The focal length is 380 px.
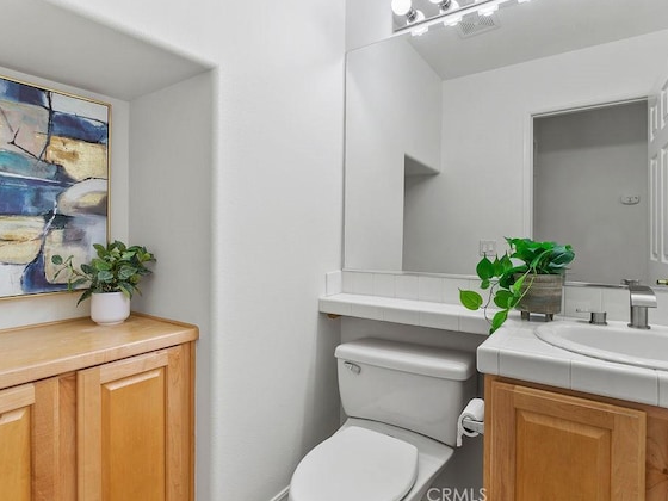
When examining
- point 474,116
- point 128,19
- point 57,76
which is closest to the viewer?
point 128,19

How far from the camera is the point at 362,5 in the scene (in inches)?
72.8

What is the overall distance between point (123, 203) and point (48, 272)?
1.21ft

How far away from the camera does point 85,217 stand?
1404 millimetres

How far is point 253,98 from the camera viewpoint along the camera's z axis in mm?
1377

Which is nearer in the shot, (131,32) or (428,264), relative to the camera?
(131,32)

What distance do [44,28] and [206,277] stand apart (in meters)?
0.79

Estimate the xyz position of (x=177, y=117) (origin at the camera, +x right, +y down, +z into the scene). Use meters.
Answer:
(-0.55, -0.47, 1.36)

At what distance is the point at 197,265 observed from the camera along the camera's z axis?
1306 millimetres

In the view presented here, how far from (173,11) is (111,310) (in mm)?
979

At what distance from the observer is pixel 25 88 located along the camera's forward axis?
124cm

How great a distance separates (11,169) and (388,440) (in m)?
1.53

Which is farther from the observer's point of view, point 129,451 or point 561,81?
point 561,81

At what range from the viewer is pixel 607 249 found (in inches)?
52.4

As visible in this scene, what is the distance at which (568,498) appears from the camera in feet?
2.77

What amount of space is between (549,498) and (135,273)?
1390 millimetres

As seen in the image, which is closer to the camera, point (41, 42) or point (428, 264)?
point (41, 42)

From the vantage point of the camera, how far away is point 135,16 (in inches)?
41.8

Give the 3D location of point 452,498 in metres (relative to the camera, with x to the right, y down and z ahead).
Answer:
(0.49, 1.03, 1.57)

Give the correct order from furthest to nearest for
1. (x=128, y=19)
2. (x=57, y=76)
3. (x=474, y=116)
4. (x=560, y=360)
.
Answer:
1. (x=474, y=116)
2. (x=57, y=76)
3. (x=128, y=19)
4. (x=560, y=360)

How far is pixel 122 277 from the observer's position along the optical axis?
4.38 ft

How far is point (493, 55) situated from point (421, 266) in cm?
93

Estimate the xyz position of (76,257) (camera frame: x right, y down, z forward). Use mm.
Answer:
(-915, 23, 1381)
